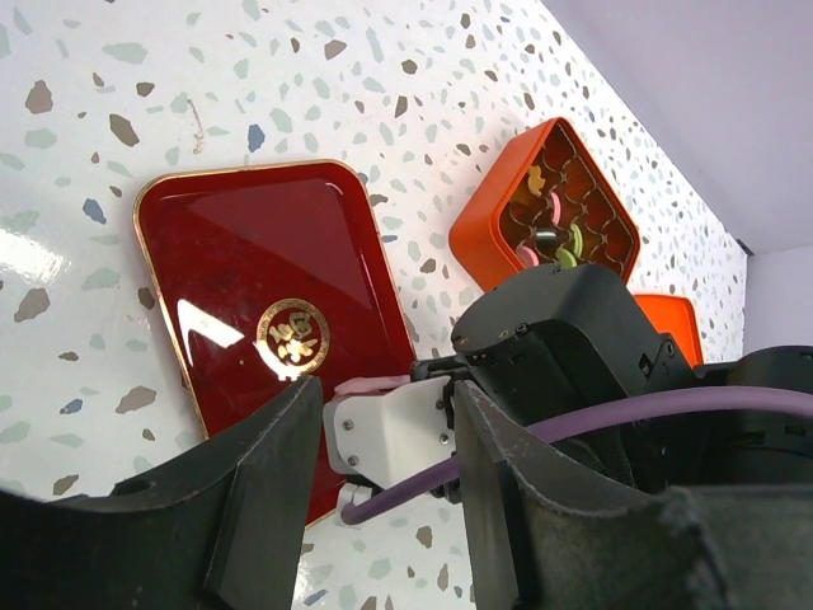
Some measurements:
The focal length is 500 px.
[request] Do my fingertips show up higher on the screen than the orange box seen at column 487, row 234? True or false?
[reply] False.
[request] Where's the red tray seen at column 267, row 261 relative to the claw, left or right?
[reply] Left for the red tray seen at column 267, row 261.
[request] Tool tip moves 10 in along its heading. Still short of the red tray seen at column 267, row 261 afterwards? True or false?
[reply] False
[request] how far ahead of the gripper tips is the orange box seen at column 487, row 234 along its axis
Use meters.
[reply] I'd say 0.247 m.
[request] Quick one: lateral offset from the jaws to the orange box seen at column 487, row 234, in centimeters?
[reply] My estimate is 7.1 cm to the right.
